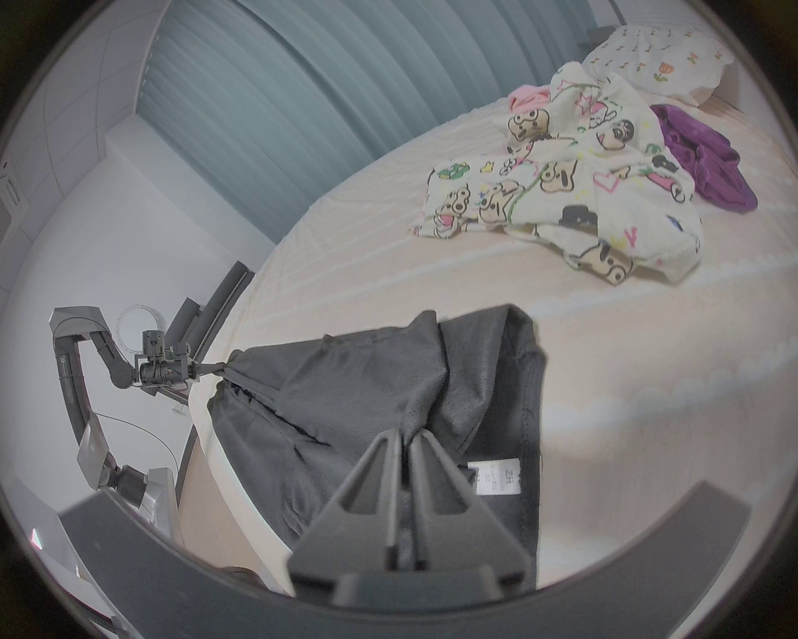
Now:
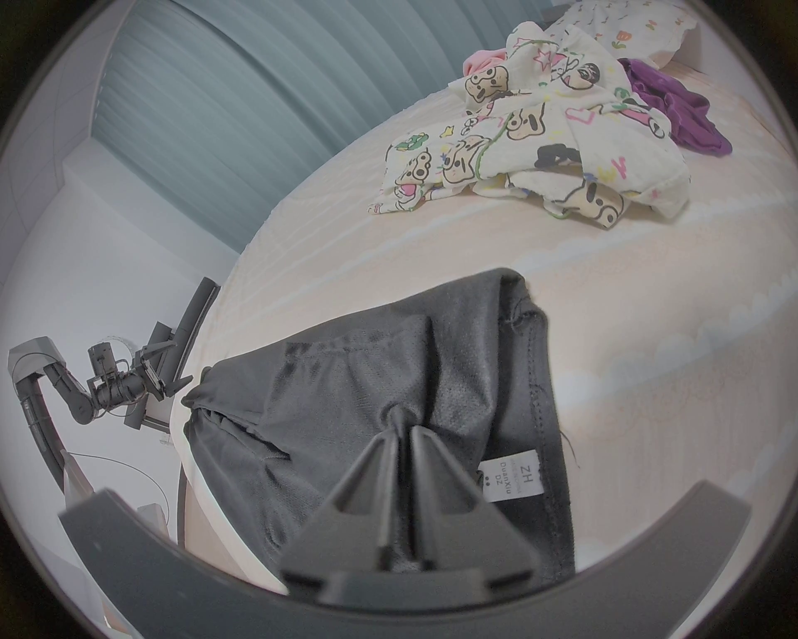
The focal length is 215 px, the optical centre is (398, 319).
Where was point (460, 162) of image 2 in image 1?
[495, 206]
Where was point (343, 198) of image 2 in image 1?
[383, 210]
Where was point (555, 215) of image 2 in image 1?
[571, 266]
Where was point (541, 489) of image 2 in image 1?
[518, 490]
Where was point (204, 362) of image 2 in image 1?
[234, 344]
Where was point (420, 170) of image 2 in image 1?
[459, 204]
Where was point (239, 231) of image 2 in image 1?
[274, 219]
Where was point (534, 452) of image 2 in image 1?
[517, 460]
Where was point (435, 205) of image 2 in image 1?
[469, 238]
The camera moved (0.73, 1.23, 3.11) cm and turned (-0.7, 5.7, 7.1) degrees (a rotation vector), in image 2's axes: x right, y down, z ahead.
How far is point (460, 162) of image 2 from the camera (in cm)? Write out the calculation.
In image 1: (495, 206)
Lens distortion: too large to triangulate
Depth ≈ 14.6 cm
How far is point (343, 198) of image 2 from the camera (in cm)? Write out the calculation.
In image 1: (383, 210)
Lens distortion: too large to triangulate
Depth ≈ 38.2 cm
